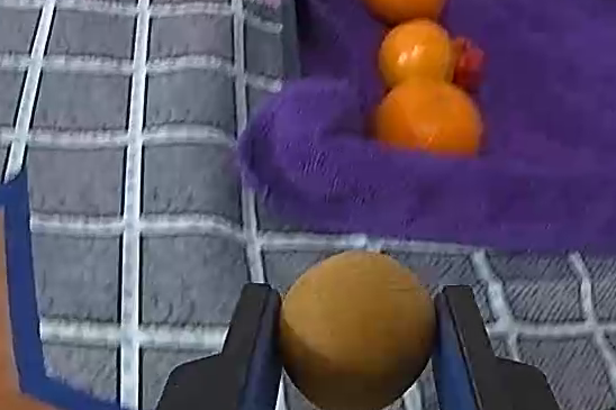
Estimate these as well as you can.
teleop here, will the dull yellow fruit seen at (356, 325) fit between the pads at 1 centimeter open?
No
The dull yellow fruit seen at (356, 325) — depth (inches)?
About 4 inches
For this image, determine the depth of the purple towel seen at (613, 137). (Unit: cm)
About 32 centimeters
